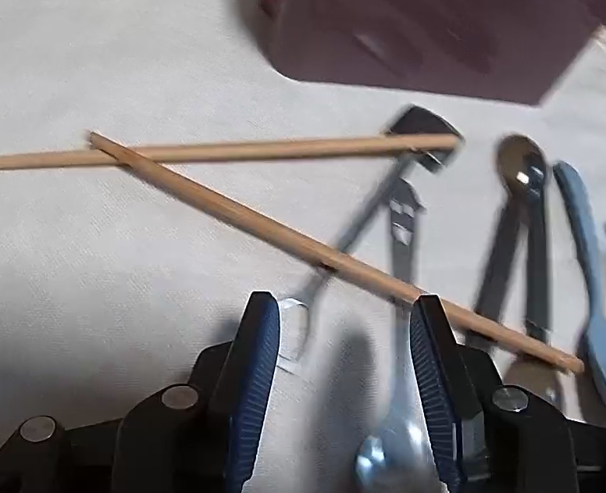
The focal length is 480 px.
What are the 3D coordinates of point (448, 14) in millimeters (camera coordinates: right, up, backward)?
(65, 103, -191)

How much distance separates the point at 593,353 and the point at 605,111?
0.684 feet

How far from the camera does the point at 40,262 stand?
14.1 centimetres

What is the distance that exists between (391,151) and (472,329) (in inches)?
3.39

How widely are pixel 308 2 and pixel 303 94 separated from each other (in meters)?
0.044

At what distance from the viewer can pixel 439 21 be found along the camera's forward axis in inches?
7.67

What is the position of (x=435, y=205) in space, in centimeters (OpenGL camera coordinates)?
(5.6, 1.7, -19.7)

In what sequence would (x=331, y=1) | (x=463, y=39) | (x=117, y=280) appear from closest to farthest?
(x=117, y=280) → (x=331, y=1) → (x=463, y=39)

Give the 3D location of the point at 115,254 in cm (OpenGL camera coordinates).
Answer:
(-6.2, -0.4, -15.0)

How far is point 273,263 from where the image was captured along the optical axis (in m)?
0.164

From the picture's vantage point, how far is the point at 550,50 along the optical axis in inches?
8.68

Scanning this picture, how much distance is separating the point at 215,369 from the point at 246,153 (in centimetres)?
10.7

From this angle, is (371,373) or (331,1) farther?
(331,1)

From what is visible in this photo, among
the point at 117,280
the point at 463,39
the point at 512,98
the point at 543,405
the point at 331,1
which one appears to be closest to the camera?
the point at 543,405

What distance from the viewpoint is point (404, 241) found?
18.3 cm

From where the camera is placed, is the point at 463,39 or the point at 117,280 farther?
the point at 463,39

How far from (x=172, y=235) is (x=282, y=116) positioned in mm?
76

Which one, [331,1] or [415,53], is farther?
[415,53]

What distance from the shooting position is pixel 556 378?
0.165 m

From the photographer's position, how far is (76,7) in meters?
0.205

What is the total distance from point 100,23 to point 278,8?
90 mm

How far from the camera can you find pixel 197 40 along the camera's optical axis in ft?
0.699

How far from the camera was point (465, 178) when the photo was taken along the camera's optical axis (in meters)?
0.210
